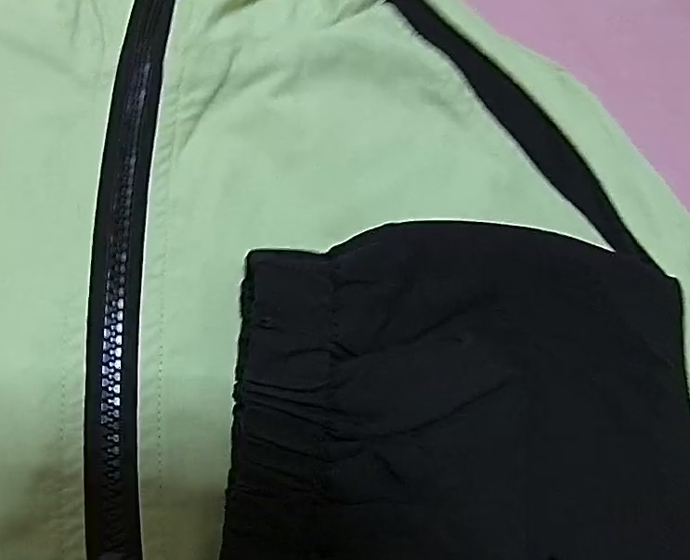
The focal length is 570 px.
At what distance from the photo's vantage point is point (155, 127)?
171mm

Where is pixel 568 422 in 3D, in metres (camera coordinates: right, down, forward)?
(0.076, 0.045, 0.179)

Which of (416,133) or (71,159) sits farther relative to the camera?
(416,133)

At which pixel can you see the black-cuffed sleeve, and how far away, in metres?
[456,432], 0.159 metres

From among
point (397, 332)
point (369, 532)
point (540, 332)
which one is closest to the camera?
point (369, 532)

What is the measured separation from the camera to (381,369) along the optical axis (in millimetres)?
156

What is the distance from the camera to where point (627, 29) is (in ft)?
1.180

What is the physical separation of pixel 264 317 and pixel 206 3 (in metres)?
0.123

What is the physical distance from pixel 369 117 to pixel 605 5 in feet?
0.924

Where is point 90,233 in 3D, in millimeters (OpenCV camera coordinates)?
(-72, -16, 153)

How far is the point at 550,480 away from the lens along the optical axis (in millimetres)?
169

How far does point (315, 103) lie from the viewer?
0.197 m

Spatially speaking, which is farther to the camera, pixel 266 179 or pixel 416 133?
pixel 416 133

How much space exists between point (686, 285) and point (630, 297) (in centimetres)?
6.4

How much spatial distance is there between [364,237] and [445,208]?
0.166 ft

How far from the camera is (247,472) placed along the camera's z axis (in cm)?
13.5

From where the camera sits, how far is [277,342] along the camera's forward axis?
146 millimetres

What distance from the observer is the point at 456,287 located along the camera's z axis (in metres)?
0.176
